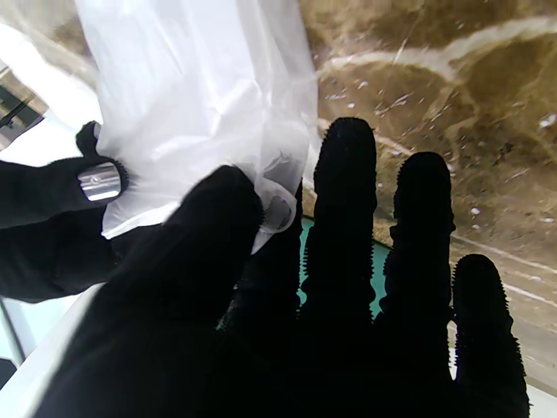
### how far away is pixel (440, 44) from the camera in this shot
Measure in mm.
Around 86 mm.

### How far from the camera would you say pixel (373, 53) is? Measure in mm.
Estimated at 102 mm.

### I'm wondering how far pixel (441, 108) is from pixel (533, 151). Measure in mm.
Around 33 mm.

